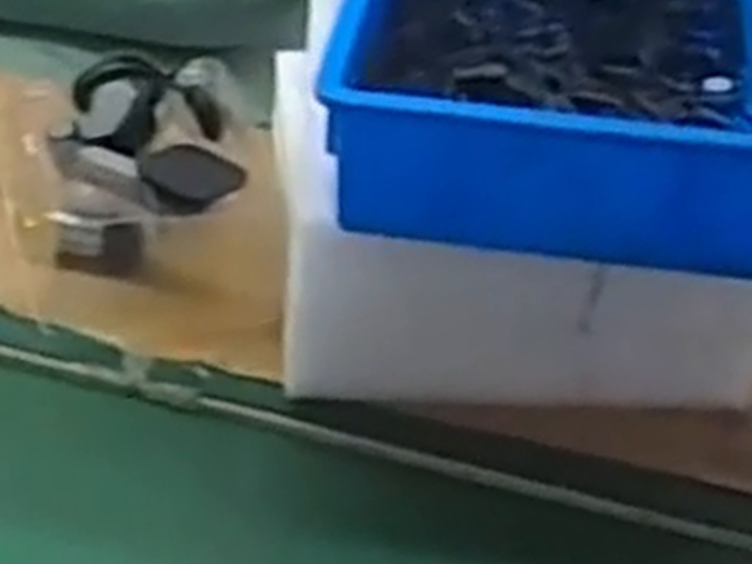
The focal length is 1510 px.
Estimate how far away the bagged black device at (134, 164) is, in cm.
100.4
